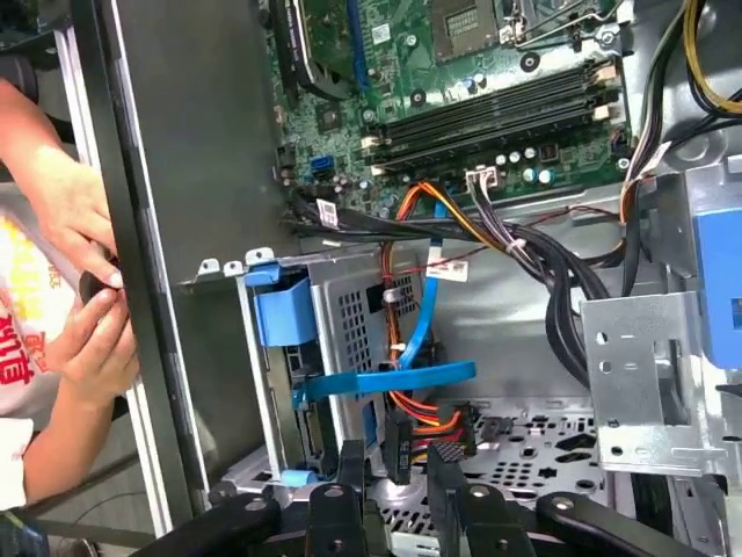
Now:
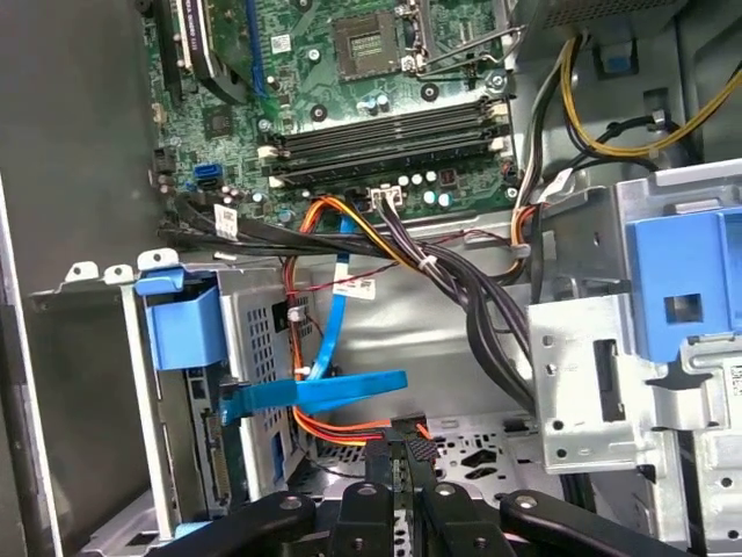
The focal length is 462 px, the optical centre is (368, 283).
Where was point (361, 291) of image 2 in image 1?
[453, 274]
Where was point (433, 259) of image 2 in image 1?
[521, 242]
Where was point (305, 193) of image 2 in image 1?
[405, 178]
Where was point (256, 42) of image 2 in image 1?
[358, 36]
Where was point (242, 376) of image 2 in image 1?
[332, 354]
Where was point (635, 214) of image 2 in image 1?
[708, 203]
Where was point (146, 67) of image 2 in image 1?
[269, 74]
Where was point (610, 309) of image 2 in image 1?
[673, 307]
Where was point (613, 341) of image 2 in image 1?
[678, 342]
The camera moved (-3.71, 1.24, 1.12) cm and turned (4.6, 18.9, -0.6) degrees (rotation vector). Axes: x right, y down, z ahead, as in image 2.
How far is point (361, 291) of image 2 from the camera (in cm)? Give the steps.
Match in image 1: (453, 274)
Lens distortion: small
Without the rotation = (453, 274) rotated by (-4.6, -18.9, 0.6) degrees = (299, 311)
Shift in x = 299 - 361 = -62 px
Pixels from centre = 299 - 368 = -69 px
Depth = (focal length × move right - pixels from centre × move ahead) / shift = (462 × (-3.71) - (-69) × 1.12) / (-62) = (-1714.02 - (-77.28)) / (-62) = -1636.74 / (-62) = 26.4 cm
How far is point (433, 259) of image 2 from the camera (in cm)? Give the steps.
Match in image 1: (521, 242)
Lens distortion: small
Without the rotation = (521, 242) rotated by (-4.6, -18.9, 0.6) degrees = (363, 281)
Shift in x = 363 - 433 = -70 px
Pixels from centre = 363 - 368 = -5 px
Depth = (focal length × move right - pixels from centre × move ahead) / shift = (462 × (-3.71) - (-5) × 1.12) / (-70) = (-1714.02 - (-5.6)) / (-70) = -1708.42 / (-70) = 24.4 cm
